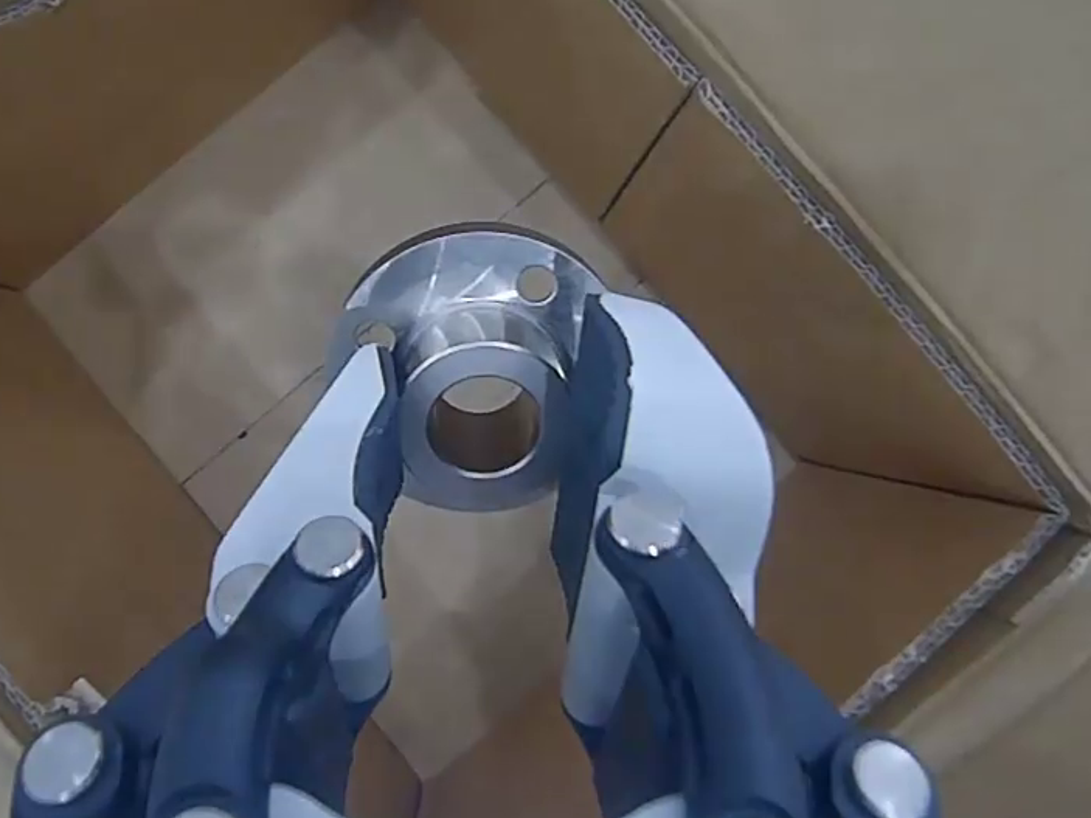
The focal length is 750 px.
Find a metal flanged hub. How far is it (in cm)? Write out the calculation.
Location: (478, 314)
Endpoints: (421, 500), (491, 223)
Apparent size = sqrt((491 - 421)**2 + (500 - 223)**2) = 286 px
Physical size ~ 5.3 cm
Distance from the camera = focal length * physical size / apparent size = 750 * 5.3 / 286 = 13.9 cm
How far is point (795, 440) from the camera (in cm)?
31.7
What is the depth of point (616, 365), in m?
0.110
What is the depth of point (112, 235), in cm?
33.6
